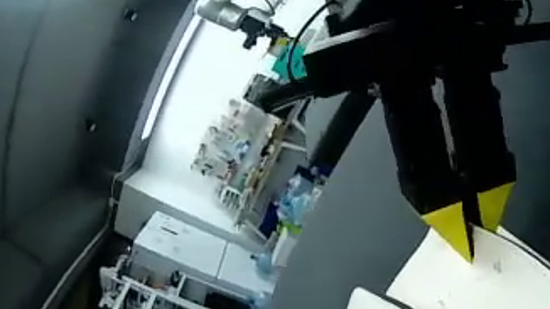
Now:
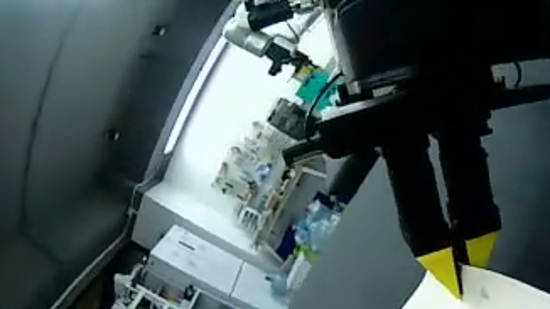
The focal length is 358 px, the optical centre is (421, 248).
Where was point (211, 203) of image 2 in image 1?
[191, 186]
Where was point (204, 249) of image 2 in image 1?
[187, 232]
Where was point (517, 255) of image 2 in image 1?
[532, 212]
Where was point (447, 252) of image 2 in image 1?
[457, 209]
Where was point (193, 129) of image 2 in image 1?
[169, 112]
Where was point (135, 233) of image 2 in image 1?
[118, 224]
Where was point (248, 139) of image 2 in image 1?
[226, 117]
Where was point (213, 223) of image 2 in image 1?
[194, 206]
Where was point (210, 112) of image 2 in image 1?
[185, 94]
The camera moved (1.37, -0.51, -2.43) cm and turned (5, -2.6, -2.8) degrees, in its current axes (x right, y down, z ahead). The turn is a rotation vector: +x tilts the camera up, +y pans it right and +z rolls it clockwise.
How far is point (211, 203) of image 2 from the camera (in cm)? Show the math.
Same point in image 1: (191, 186)
Lens distortion: too large to triangulate
Depth by eye ≈ 471.7 cm
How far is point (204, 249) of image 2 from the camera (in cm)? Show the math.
Same point in image 1: (187, 232)
Lens distortion: too large to triangulate
Depth by eye ≈ 408.3 cm
